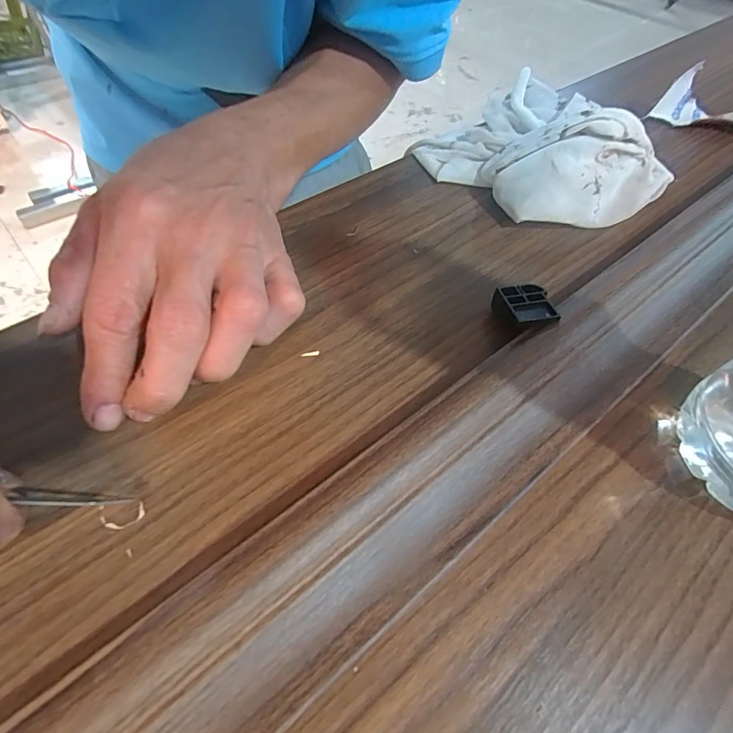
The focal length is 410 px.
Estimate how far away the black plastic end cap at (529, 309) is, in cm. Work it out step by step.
Edges: (491, 310), (556, 310)
Physical size ~ 3.0 cm
Size in pixels = 556 - 491 = 65 px
Depth = focal length * physical size / size in pixels = 410 * 3.0 / 65 = 18.9 cm
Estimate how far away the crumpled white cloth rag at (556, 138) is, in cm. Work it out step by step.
Edges: (408, 149), (673, 179)
Physical size ~ 17.2 cm
Size in pixels = sqrt((673 - 408)**2 + (179 - 149)**2) = 267 px
Depth = focal length * physical size / size in pixels = 410 * 17.2 / 267 = 26.4 cm
